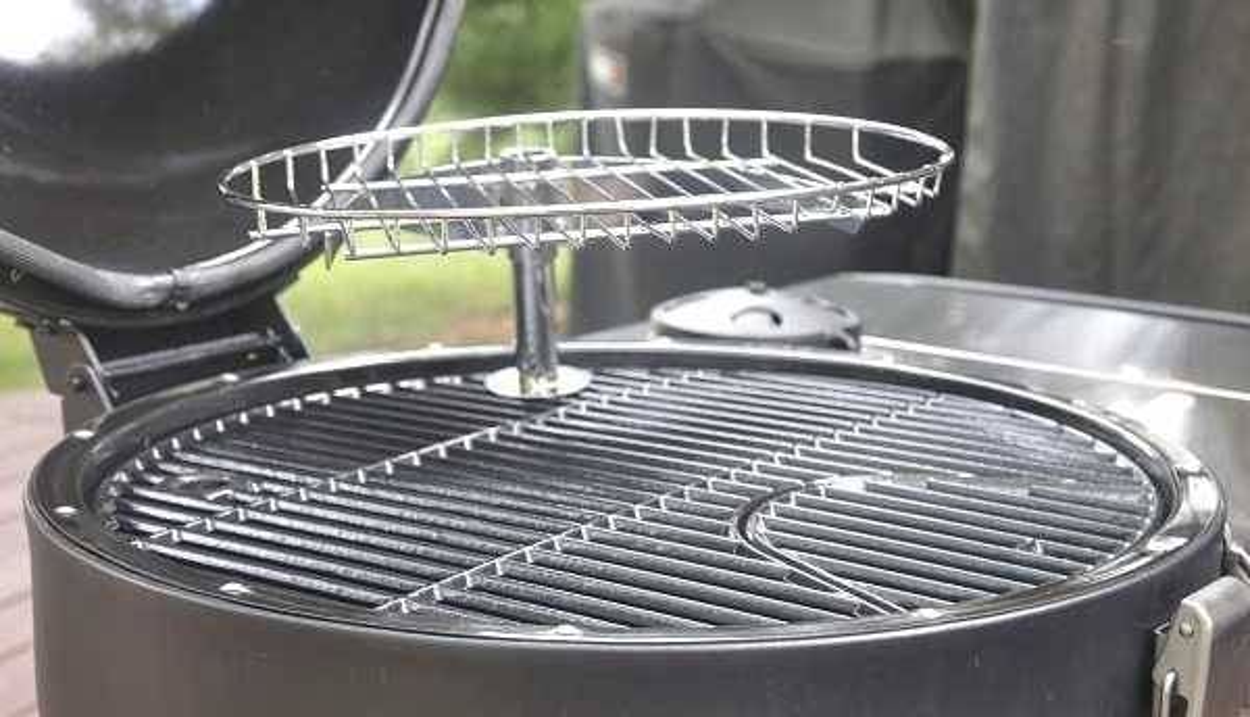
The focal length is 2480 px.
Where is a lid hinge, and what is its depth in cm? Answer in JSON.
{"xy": [157, 355], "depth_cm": 125.7}
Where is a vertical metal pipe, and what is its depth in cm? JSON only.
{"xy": [534, 305], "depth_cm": 123.2}
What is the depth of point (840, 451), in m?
1.20
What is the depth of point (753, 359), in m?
1.34
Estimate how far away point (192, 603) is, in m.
0.97
